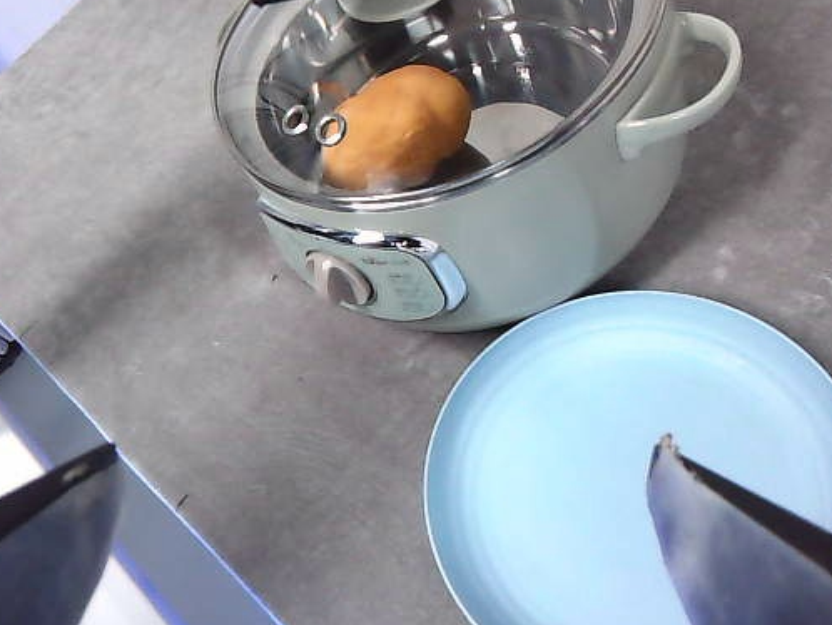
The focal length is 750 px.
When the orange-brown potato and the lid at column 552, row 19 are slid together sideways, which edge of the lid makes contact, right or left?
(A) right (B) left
B

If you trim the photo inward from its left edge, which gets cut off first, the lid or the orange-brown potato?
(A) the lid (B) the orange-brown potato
B

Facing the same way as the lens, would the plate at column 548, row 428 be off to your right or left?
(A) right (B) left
A

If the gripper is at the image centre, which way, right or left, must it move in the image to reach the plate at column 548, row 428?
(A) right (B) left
A

